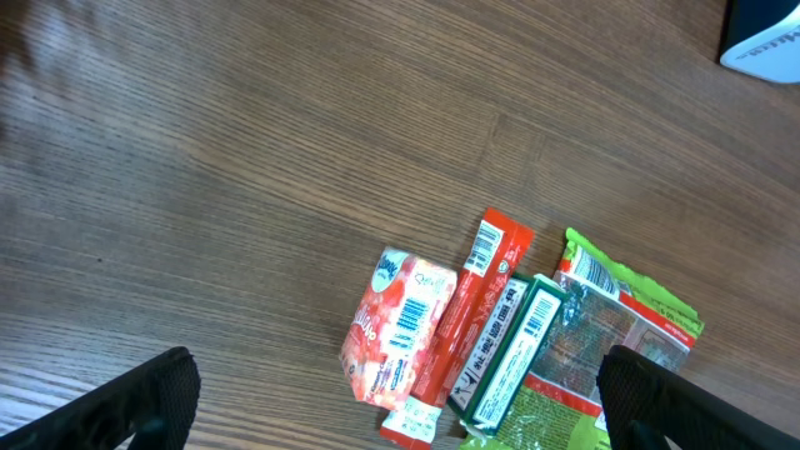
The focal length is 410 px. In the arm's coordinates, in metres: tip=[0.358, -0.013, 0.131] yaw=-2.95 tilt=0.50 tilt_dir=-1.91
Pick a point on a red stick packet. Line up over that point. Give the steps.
Red stick packet: pixel (504, 238)
Going straight down, the gripper lands at: (333, 276)
Offset right in the image ≈ 0.105 m
Offset up in the image ≈ 0.021 m
Image right, in the arm's axes = (cos(yaw), sin(yaw)) = (cos(-2.95), sin(-2.95)) = (-0.982, -0.190)
Image up, in the arm's axes = (-sin(yaw), cos(yaw)) = (0.190, -0.982)
Move = offset right × image right + offset up × image up = 0.105 × (-0.982, -0.190) + 0.021 × (0.190, -0.982) = (-0.099, -0.041) m
New position = tip + move = (0.358, -0.013) + (-0.099, -0.041) = (0.259, -0.054) m
Distance to move = √((-0.099)² + (-0.041)²) = 0.107 m
Lined up before the move (within 0.02 m)? 0.107 ≥ 0.02, so no
